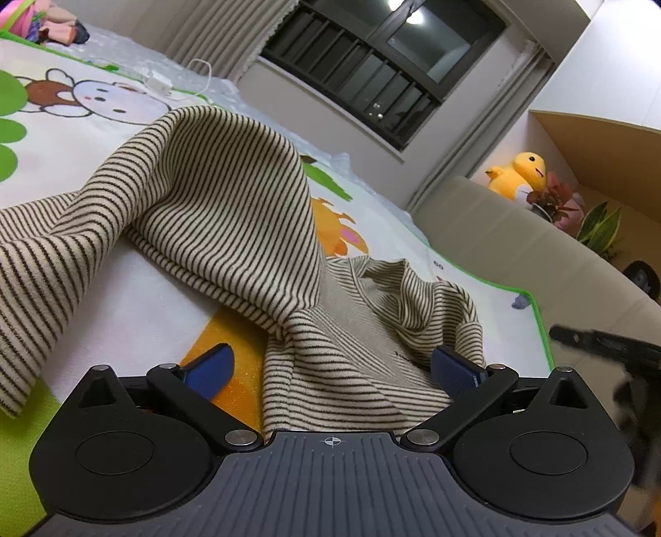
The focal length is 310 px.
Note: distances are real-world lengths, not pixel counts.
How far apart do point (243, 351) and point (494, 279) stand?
0.780m

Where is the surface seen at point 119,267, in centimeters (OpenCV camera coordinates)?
(-11.3, -0.3, 13.8)

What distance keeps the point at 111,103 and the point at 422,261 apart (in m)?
0.658

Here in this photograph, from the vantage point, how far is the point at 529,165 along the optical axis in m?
1.087

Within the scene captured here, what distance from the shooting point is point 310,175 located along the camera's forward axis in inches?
24.61

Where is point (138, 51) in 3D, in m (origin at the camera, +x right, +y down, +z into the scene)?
(-0.671, -0.774, 0.705)

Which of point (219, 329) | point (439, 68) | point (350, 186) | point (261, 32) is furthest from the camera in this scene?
point (439, 68)

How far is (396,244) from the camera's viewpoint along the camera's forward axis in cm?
61.4

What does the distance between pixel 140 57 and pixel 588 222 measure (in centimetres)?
160.6

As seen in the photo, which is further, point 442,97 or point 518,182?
point 442,97

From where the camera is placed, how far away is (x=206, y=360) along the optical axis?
0.108 meters

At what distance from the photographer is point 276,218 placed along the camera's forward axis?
0.170 m

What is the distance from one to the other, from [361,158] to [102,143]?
199.0 centimetres

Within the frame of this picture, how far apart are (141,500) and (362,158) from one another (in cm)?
217.8

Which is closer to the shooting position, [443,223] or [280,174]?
[280,174]

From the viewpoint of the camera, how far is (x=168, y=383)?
0.077m

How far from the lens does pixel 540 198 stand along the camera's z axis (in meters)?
0.946

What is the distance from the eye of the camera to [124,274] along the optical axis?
0.138 m

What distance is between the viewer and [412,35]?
66.22 inches

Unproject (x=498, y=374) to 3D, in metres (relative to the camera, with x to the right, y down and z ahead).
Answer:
(0.052, 0.031, 0.082)

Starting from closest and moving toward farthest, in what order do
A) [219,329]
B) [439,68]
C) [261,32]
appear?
[219,329], [261,32], [439,68]

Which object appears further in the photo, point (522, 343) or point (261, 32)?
point (261, 32)

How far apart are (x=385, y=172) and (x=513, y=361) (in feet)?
5.884
